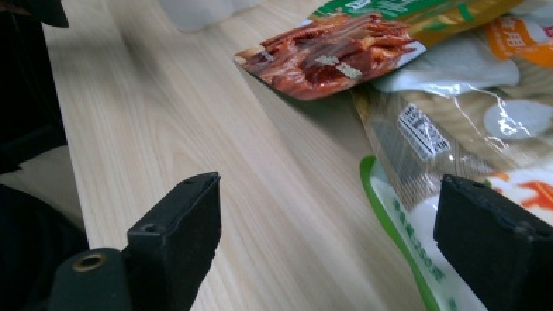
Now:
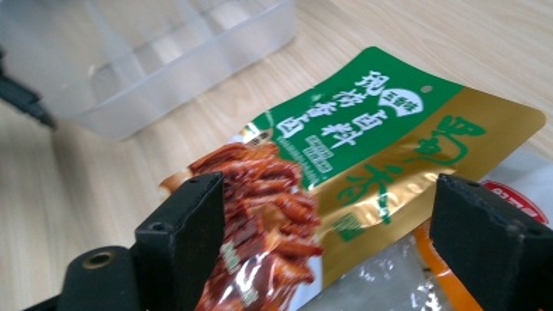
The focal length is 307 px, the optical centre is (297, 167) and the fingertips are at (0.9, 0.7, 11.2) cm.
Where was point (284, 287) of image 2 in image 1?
[387, 61]
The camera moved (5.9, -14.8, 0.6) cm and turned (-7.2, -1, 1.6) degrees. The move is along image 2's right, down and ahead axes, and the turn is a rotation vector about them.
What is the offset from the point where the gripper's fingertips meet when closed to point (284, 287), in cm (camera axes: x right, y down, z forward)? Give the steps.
In image 1: (387, 61)
Lens distortion: small
Without the rotation = (387, 61) rotated by (7.2, 1, -1.6) degrees = (394, 12)
Parallax in y = 12 − 287 = -275 px
Pixels from centre = 12 − 167 = -155 px
Depth = (focal length × move down − pixels from centre × move ahead) ÷ parallax = (307 × (-14.8) − (-155) × 0.6) ÷ (-275) = (-4543.6 − (-93)) ÷ (-275) = -4450.6 ÷ (-275) = 16.2 cm
Right of the camera = (x − centre x) × depth ÷ focal length = (284 − 297) × 16.2 ÷ 307 = -0.7 cm
Down from the camera = (y − centre y) × depth ÷ focal length = (287 − 167) × 16.2 ÷ 307 = 6.3 cm
Offset = (right, down, depth) − fingertips = (-0.7, 6.3, 16.2) − (0.9, 0.7, 11.2) = (-1.6, 5.6, 5.0) cm
Between the fingers? no
